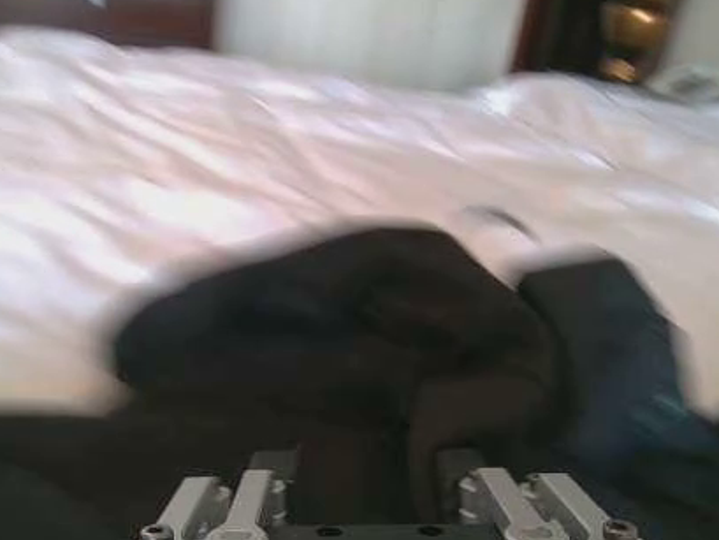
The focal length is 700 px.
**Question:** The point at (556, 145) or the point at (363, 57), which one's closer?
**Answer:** the point at (556, 145)

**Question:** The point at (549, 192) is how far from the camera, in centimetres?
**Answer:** 90.6cm

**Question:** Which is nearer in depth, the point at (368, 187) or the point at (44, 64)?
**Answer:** the point at (368, 187)

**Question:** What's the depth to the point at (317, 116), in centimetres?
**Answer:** 111.9cm

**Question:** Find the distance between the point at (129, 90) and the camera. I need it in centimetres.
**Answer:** 112.4cm

